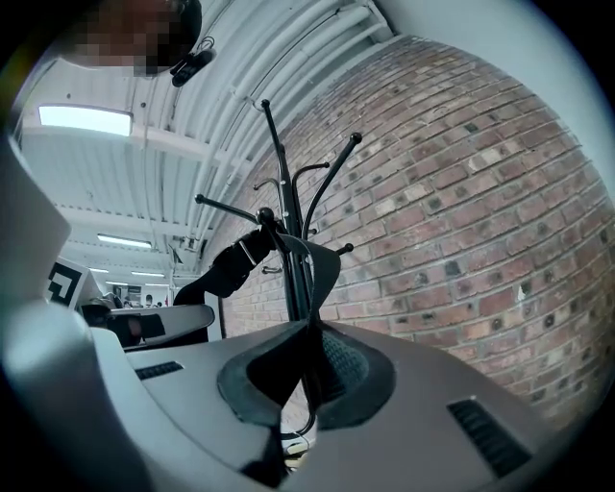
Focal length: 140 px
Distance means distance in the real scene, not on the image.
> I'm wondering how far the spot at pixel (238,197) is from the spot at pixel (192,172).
~0.85 m
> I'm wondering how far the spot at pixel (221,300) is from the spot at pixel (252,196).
~1.29 m
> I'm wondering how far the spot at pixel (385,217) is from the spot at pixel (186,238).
~3.08 m
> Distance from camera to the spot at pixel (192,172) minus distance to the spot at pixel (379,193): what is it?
~1.02 m
